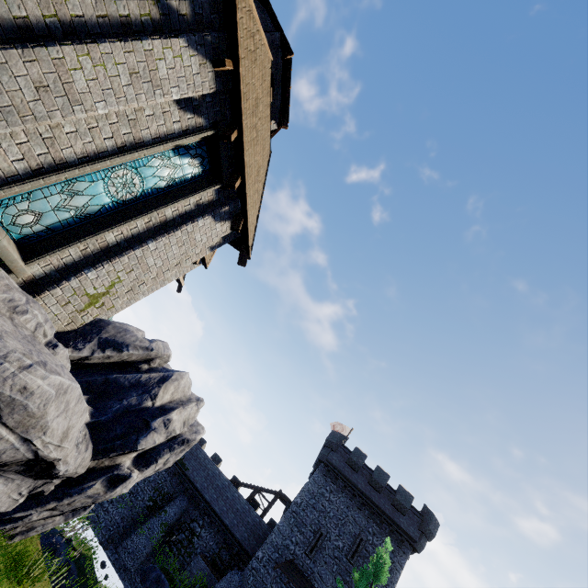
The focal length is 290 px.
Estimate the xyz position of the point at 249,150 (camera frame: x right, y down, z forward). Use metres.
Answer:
(-1.26, -4.07, 8.31)

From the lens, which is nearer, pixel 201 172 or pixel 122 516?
pixel 201 172

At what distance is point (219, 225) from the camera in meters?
8.87

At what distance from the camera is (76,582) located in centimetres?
2859

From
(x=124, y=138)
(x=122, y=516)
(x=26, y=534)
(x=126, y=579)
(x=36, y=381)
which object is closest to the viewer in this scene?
(x=36, y=381)

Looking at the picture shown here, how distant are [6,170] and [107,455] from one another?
20.6 feet

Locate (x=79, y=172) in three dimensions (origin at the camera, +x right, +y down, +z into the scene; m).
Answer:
(-4.05, -2.30, 5.55)

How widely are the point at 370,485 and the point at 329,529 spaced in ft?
17.2

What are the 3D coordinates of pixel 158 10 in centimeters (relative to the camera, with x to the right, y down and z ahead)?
(-241, -504, 523)

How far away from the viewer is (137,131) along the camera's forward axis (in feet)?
19.7

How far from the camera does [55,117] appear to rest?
4.79m

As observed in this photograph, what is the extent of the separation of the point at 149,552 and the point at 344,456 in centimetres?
1929

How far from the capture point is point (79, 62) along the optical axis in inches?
183

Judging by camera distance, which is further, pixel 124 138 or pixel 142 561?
pixel 142 561

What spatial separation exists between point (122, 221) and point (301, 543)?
97.4 ft

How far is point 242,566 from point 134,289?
30.8 metres

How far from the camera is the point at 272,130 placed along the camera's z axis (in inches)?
558

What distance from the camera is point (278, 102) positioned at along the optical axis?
1325 cm

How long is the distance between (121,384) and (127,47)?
7447 millimetres

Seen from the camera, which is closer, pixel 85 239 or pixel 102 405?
pixel 85 239

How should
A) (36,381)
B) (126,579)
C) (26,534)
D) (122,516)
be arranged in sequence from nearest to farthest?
(36,381), (26,534), (126,579), (122,516)

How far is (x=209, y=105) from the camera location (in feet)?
22.6

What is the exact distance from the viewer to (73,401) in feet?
16.9
